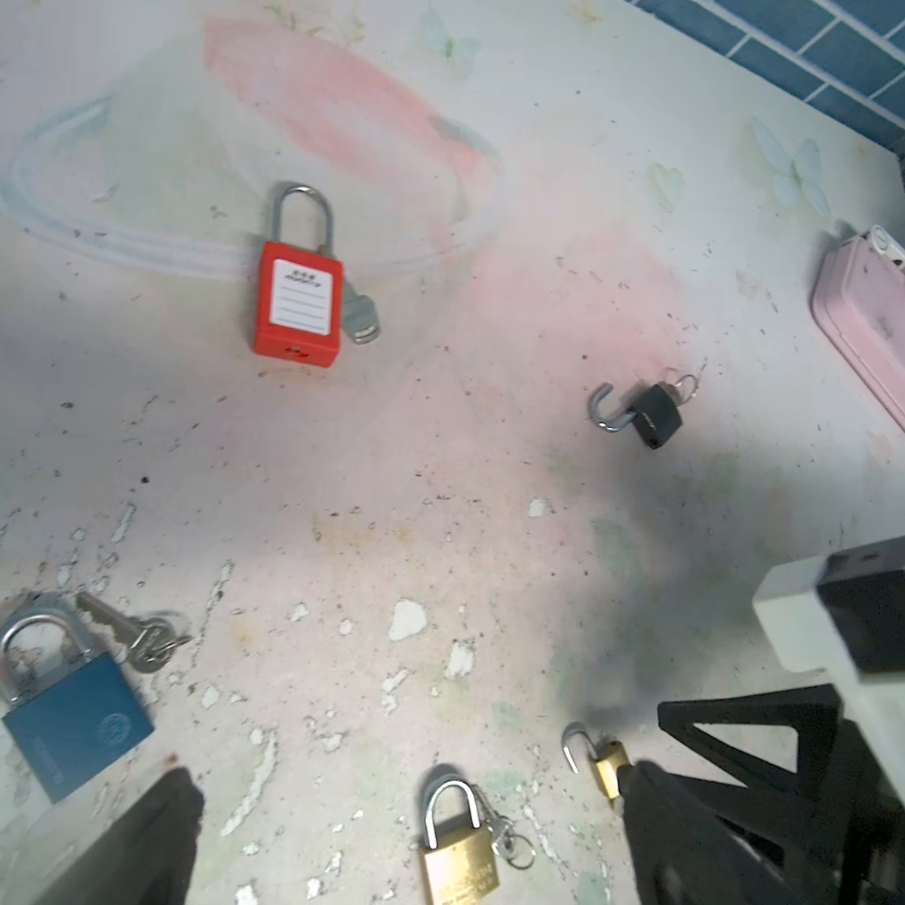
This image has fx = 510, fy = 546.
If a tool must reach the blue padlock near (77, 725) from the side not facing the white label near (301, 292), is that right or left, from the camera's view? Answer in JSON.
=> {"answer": "left"}
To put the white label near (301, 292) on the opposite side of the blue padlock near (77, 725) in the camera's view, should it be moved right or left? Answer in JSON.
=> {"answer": "left"}
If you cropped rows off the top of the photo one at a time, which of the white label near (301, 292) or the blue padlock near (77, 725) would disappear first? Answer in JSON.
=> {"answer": "the white label"}
